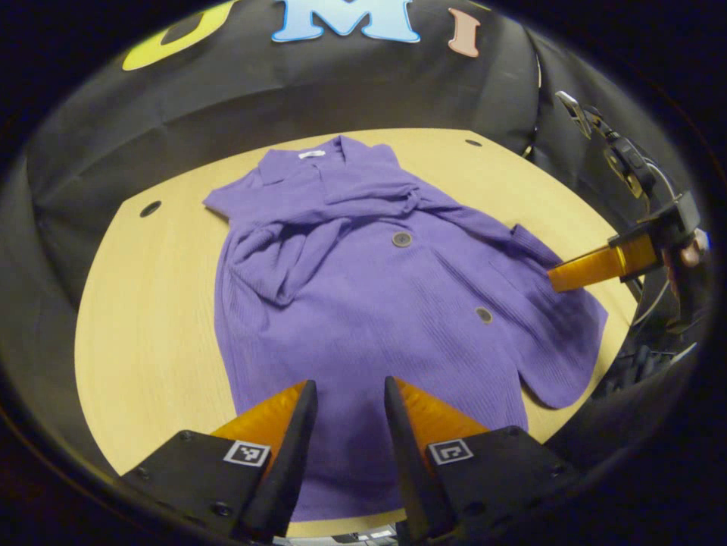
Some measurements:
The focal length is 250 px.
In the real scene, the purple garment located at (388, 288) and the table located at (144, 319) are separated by 29.0 cm, point to point.
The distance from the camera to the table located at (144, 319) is 19.5 cm.
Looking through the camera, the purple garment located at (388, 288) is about 23.6 cm away.
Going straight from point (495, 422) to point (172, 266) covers 40.6 cm.
